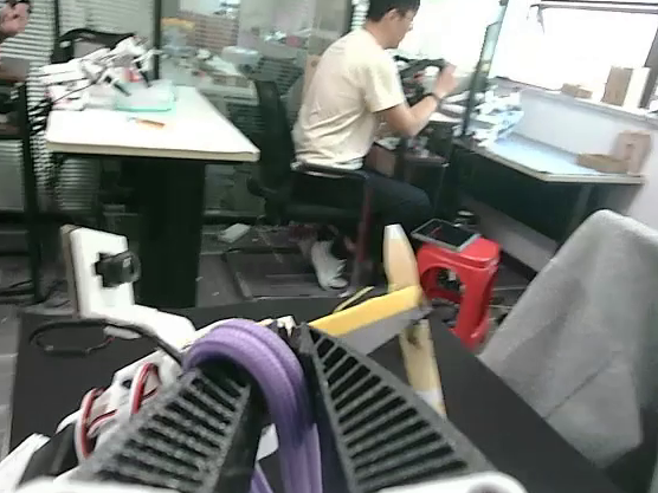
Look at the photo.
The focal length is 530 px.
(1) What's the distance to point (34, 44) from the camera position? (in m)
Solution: Close to 2.126m.
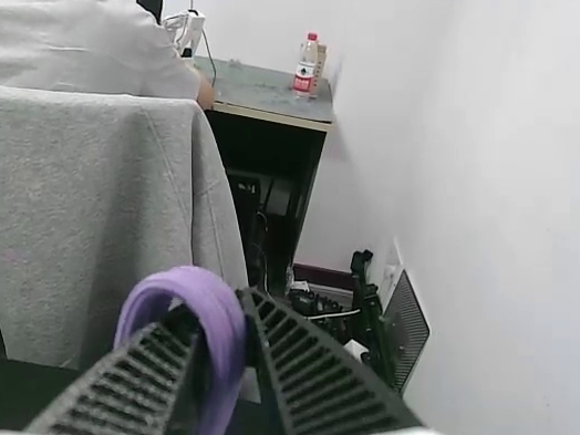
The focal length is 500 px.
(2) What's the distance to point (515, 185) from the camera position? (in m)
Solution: Close to 0.908m.
